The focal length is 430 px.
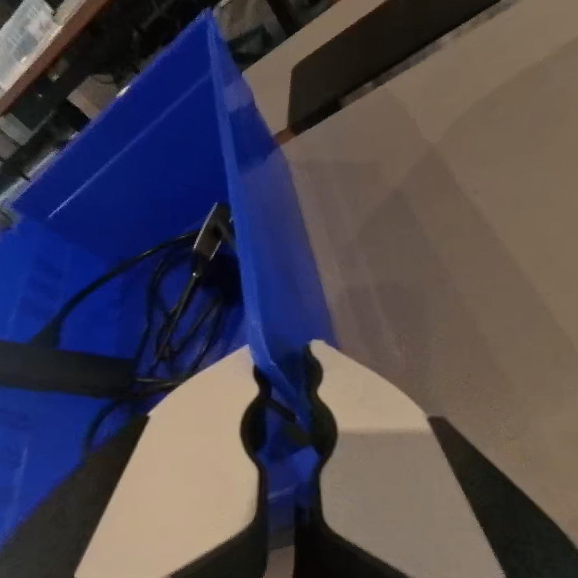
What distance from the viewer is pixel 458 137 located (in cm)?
26.5

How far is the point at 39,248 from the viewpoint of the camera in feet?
1.137

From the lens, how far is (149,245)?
0.386 m

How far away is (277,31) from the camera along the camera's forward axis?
8.839ft

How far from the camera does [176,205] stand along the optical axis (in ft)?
1.192

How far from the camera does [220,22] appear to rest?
3.436 metres

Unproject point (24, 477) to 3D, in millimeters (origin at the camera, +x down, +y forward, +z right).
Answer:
(111, 234, -155)

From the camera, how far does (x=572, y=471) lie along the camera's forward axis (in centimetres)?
13.5

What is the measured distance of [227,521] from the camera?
0.214ft

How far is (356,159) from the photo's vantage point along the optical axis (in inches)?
12.22

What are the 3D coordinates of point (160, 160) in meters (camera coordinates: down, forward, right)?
(-0.089, 0.340, -0.095)

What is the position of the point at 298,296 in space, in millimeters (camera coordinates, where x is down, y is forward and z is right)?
(5, 172, 4)
